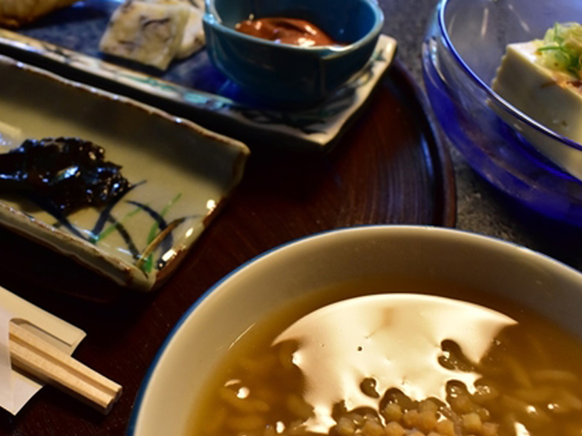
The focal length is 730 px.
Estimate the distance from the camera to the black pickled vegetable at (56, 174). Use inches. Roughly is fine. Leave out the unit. 9
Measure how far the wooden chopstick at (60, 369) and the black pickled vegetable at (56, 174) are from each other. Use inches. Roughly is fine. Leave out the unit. 3
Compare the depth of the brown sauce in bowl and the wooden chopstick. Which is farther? brown sauce in bowl
